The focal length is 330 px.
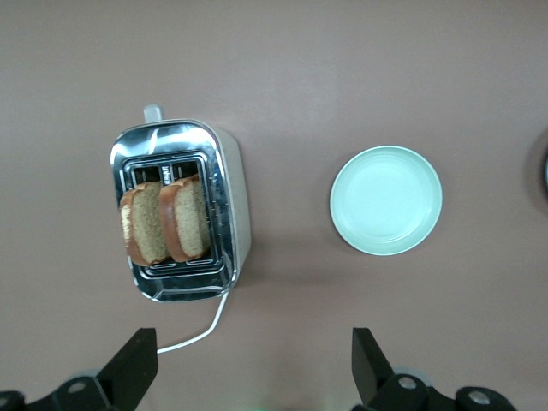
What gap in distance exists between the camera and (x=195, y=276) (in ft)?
1.503

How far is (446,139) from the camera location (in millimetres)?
593

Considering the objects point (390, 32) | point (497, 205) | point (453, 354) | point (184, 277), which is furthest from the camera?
point (453, 354)

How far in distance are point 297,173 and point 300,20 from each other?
0.861 ft

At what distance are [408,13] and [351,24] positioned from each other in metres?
0.097

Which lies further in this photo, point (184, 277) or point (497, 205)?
point (497, 205)

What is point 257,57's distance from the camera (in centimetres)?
58.1

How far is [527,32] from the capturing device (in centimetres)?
55.9

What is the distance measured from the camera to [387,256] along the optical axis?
632 millimetres

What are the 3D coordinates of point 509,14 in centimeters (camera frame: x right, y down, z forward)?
(39.1, -32.7, 55.6)

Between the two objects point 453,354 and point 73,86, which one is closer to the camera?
point 73,86

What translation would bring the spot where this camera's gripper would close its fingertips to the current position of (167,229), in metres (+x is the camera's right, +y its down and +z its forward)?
(-0.121, -0.038, 0.234)

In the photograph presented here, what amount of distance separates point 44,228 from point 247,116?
0.454m

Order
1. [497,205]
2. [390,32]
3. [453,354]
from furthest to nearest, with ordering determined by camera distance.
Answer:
[453,354] > [497,205] > [390,32]

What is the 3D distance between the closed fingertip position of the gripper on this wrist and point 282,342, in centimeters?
54.6

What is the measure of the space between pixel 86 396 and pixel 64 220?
0.652 meters

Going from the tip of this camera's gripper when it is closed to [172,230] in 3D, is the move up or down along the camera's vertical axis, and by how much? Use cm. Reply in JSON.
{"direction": "up", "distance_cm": 3.6}

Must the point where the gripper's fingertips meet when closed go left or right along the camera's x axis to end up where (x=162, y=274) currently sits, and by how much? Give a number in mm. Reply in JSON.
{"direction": "left", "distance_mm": 148}

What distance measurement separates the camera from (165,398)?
69.9 cm

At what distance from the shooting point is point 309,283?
646 millimetres

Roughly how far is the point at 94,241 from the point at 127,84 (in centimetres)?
30.6

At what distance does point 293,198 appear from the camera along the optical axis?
62.0 cm

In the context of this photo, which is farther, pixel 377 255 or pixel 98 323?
pixel 98 323

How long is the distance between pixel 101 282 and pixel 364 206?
537 millimetres

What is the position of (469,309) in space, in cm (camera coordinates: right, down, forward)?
(37.7, 19.6, 64.3)

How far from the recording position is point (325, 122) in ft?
1.953

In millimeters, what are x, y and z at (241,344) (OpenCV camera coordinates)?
(-72, 275, 672)
